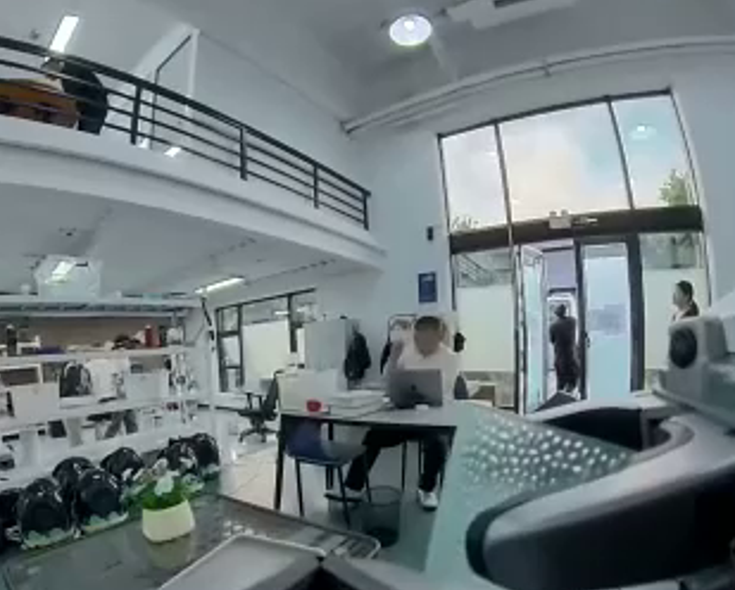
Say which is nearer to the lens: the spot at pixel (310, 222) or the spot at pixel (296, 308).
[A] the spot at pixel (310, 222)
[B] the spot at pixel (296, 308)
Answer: [A] the spot at pixel (310, 222)
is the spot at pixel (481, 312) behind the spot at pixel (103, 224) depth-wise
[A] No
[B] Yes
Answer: [B] Yes
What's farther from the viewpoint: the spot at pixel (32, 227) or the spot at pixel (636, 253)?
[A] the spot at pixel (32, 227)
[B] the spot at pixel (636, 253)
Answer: [B] the spot at pixel (636, 253)
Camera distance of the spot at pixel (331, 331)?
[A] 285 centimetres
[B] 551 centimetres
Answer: [B] 551 centimetres
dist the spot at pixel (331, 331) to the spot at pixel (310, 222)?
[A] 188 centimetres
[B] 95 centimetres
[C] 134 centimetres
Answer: [A] 188 centimetres
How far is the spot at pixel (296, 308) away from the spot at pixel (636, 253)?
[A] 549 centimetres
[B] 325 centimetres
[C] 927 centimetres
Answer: [A] 549 centimetres
